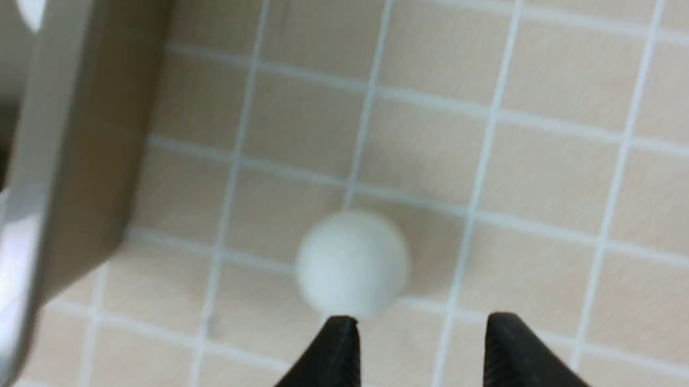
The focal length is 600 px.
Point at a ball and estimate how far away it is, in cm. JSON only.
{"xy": [352, 262], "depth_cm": 22.0}
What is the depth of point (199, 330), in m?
0.24
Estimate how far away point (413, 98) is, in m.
0.23
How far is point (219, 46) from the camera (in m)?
0.24
